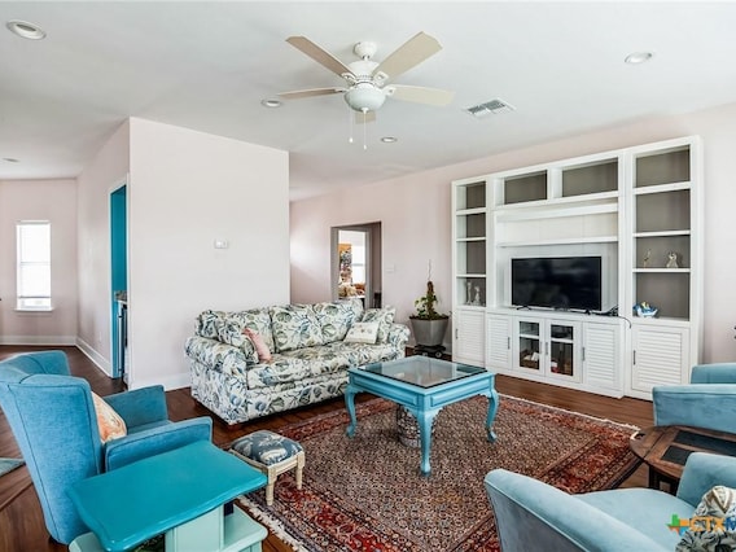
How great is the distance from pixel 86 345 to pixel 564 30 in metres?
7.34

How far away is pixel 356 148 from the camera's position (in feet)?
17.4

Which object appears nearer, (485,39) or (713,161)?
(485,39)

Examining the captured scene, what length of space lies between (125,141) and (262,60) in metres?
2.22

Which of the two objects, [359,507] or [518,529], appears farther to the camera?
[359,507]

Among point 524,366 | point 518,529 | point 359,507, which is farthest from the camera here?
point 524,366

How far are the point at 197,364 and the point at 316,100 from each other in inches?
105

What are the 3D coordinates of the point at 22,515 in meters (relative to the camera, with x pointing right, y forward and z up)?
(-1.85, 2.23, -1.28)

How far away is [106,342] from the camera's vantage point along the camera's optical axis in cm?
529

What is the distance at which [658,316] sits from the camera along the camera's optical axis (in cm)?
431

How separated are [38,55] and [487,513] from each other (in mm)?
4101

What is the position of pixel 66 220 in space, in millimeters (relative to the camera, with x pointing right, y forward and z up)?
(-5225, 7218, 956)

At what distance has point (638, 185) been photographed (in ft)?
14.6

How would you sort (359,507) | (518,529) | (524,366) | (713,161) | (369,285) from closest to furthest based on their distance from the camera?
(518,529) → (359,507) → (713,161) → (524,366) → (369,285)

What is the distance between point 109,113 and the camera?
403 cm

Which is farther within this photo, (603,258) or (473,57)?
(603,258)

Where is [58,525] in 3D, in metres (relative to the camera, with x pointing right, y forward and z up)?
(-1.33, 1.79, -1.07)

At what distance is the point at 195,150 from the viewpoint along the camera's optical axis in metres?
4.63

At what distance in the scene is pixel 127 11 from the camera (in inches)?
94.4

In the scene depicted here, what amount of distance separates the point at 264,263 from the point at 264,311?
105 cm

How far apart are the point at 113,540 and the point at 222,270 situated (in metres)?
3.99

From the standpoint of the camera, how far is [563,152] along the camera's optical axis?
4959 mm

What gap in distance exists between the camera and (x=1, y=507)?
2.30 metres
